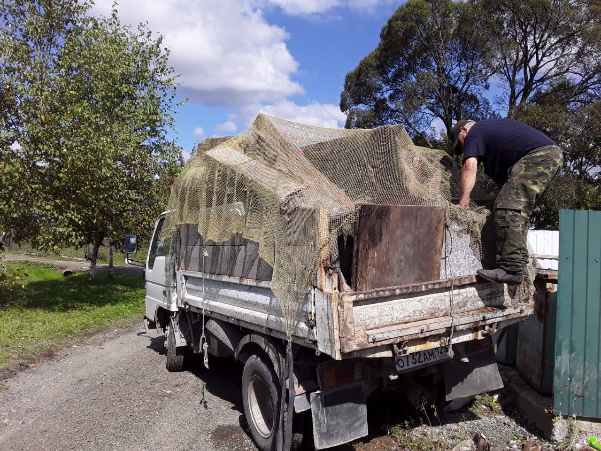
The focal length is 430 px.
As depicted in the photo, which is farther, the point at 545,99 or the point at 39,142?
the point at 545,99

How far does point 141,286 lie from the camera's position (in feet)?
51.0

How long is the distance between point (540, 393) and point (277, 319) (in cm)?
286

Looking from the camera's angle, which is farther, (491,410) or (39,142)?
(39,142)

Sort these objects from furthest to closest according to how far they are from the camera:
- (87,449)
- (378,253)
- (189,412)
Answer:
(189,412) → (87,449) → (378,253)

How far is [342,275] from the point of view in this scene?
275 centimetres

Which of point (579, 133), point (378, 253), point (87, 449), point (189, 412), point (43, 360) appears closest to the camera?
point (378, 253)

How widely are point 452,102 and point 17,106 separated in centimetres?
1579

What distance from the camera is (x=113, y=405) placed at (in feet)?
15.7

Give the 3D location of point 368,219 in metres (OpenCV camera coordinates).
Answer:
(0.44, -0.04, 2.75)

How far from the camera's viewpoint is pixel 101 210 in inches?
395

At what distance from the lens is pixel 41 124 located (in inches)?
363

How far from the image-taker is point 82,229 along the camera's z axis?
34.0 ft

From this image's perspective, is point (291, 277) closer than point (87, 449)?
Yes

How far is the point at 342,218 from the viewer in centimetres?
276

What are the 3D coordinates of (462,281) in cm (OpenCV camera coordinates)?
(119, 41, 313)

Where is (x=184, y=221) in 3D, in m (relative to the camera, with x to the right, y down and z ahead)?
(-1.27, -0.05, 4.67)

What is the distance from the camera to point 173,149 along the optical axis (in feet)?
42.0

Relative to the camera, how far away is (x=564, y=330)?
145 inches

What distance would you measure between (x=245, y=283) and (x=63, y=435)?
238 centimetres

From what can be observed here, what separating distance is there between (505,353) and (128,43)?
1278cm

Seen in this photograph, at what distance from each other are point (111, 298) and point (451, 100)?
15.3 meters

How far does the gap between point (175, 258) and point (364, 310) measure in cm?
321
